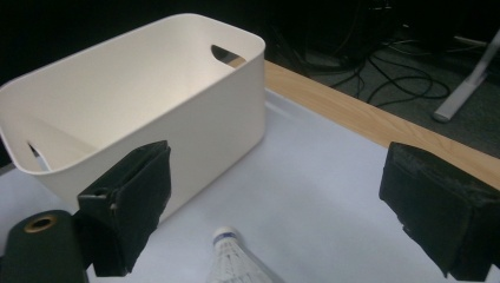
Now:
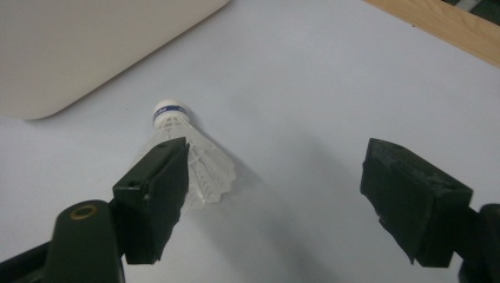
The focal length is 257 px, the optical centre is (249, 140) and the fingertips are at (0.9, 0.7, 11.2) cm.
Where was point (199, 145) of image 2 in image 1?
[249, 270]
